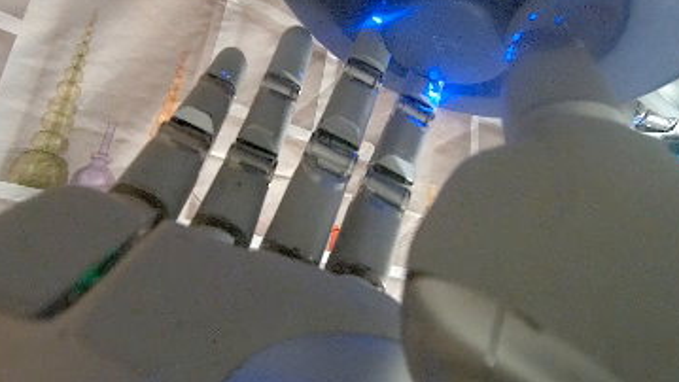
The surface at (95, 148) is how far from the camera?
The surface at (95, 148) sits about 48.9 centimetres away.
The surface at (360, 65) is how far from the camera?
The surface at (360, 65) sits about 12.8 centimetres away.
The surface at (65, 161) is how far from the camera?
The surface at (65, 161) sits about 47.4 centimetres away.
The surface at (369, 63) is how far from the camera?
The surface at (369, 63) sits about 12.8 centimetres away.
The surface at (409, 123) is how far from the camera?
The surface at (409, 123) sits about 13.6 centimetres away.
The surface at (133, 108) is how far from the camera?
The surface at (133, 108) sits about 51.1 centimetres away.
